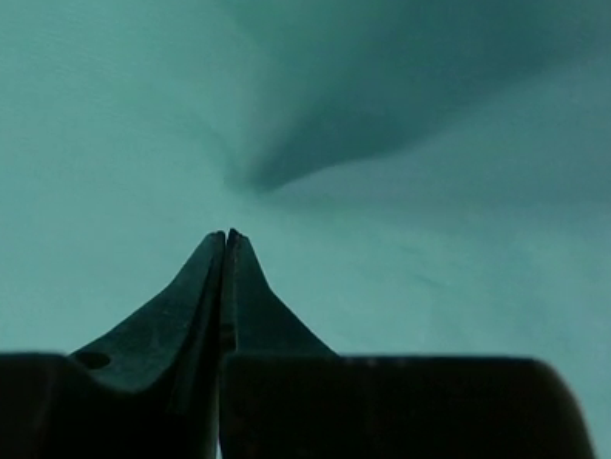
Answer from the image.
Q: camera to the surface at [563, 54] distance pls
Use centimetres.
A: 12.3 centimetres.
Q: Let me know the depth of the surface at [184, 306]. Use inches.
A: 3.8 inches.
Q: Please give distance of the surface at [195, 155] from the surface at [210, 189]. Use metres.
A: 0.012 metres.
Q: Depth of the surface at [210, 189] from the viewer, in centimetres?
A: 15.6 centimetres.
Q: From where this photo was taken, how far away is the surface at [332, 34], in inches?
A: 4.8 inches.
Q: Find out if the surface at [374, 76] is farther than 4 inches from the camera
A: Yes.
